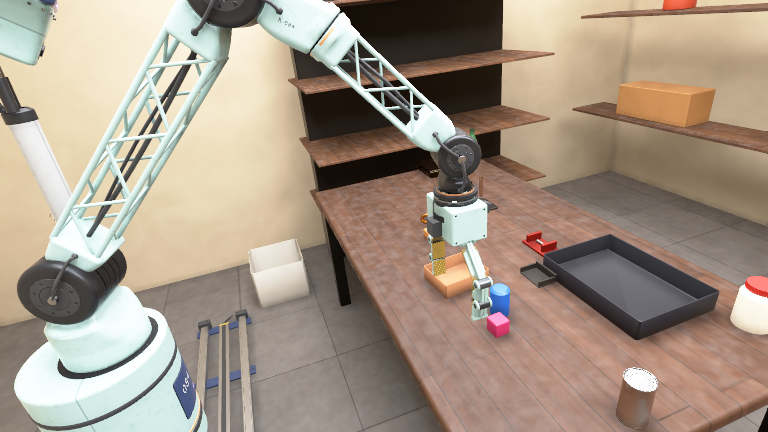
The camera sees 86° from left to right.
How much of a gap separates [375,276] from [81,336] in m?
0.944

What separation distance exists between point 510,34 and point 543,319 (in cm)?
275.3

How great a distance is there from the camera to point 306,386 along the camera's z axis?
212.7 centimetres

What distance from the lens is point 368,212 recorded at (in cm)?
209.2

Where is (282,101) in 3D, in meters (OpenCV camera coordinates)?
(-0.717, -0.809, 2.933)

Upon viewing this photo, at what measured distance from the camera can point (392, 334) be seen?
50.89 inches

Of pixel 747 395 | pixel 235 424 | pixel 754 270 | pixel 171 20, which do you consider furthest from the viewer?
pixel 754 270

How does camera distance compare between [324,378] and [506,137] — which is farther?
[506,137]

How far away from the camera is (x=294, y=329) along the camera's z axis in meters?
2.535

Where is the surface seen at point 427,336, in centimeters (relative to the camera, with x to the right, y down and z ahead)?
(13.1, 36.4, 125.5)

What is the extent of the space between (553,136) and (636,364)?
311.8 centimetres

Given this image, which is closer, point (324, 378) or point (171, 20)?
point (171, 20)

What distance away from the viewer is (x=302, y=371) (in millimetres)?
2222

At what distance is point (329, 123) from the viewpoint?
9.191 ft

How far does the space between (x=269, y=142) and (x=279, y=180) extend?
0.977 ft

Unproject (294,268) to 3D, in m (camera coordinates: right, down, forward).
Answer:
(-0.585, 0.343, 2.715)

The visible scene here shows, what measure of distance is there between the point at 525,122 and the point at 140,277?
2938mm

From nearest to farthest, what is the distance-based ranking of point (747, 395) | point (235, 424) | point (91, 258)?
point (91, 258) < point (747, 395) < point (235, 424)

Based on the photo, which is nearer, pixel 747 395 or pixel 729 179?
pixel 747 395

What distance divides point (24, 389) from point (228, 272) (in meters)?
2.444

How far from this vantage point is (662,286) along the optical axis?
1.343 m

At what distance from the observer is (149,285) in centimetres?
311.8

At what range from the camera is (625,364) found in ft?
3.562
